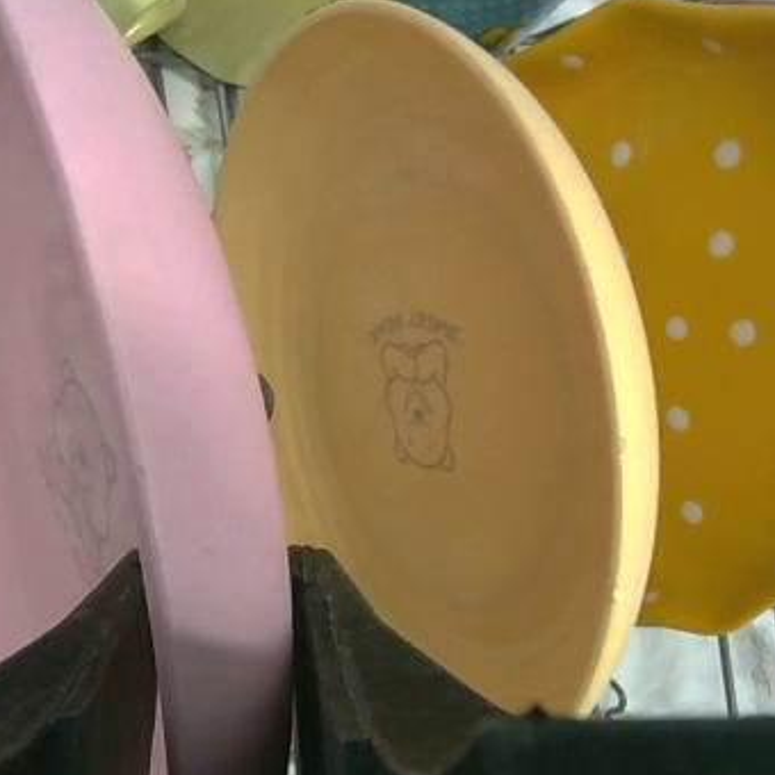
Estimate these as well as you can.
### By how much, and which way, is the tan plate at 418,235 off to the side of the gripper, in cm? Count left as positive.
-4.4

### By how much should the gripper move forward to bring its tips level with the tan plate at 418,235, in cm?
10.9

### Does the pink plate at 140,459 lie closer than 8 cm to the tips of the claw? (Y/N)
Y

